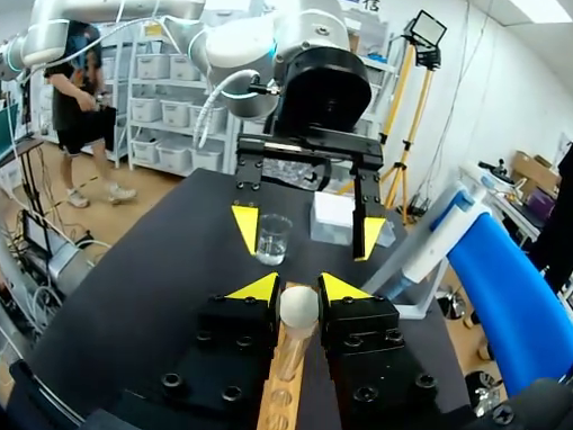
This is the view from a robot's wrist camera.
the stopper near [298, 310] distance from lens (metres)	0.1
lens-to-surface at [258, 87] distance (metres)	0.2
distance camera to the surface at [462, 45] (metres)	1.5
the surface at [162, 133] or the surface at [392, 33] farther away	surface at [162, 133]
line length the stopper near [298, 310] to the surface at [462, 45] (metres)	2.8
